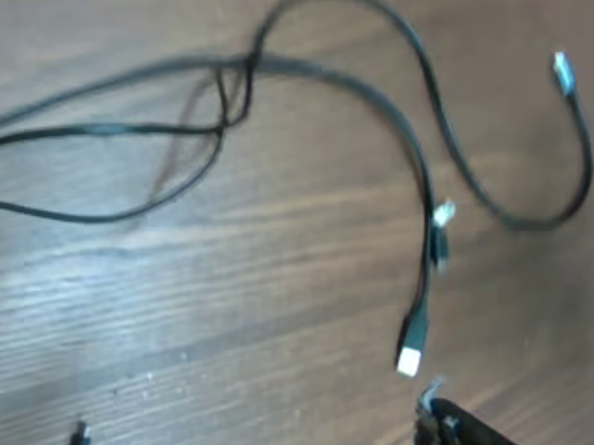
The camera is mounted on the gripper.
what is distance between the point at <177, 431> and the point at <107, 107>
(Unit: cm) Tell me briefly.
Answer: 19.7 cm
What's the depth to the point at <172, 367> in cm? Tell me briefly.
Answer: Maybe 35.1 cm.
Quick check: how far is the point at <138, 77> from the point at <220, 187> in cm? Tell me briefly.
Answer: 8.6 cm
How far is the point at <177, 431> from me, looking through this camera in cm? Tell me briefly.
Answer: I'd estimate 34.8 cm.
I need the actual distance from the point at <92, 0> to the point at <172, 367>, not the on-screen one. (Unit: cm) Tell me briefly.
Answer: approx 23.0 cm
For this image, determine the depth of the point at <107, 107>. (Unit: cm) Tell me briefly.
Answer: 35.5 cm.
